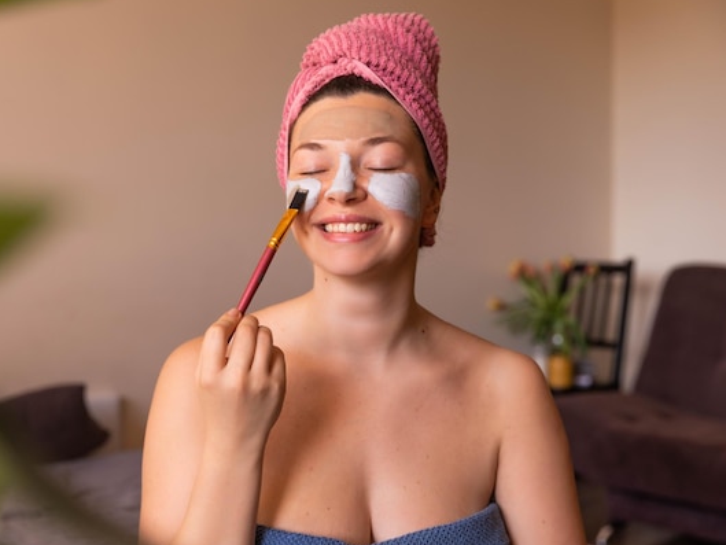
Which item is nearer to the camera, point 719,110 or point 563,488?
point 563,488

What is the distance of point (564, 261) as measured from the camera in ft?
14.3

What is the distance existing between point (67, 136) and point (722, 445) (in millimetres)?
2212

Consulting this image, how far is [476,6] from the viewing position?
13.7 feet

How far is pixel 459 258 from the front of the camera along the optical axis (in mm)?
4164

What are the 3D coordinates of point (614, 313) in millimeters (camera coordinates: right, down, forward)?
(1201, 197, 4890)

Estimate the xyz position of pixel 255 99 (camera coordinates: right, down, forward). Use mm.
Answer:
(-366, -591, 3455)

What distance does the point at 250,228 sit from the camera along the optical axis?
3451mm

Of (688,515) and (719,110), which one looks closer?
(688,515)

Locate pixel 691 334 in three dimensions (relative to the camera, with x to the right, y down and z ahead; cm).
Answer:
(126, 24, 395)

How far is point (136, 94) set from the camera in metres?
3.15

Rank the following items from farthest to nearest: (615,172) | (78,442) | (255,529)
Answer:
(615,172), (78,442), (255,529)

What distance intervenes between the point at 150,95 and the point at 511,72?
1.76 meters

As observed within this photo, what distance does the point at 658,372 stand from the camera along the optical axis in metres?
3.99

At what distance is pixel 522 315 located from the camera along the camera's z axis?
14.4 feet

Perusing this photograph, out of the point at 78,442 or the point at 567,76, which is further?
the point at 567,76

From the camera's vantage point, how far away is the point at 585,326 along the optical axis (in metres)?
4.58

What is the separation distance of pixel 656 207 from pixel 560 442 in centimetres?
367

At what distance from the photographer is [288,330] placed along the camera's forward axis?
4.09 ft

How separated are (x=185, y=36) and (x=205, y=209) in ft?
1.85

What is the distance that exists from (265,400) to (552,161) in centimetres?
375

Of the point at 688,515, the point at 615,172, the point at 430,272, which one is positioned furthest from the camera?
the point at 615,172

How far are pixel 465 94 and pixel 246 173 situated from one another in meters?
1.13
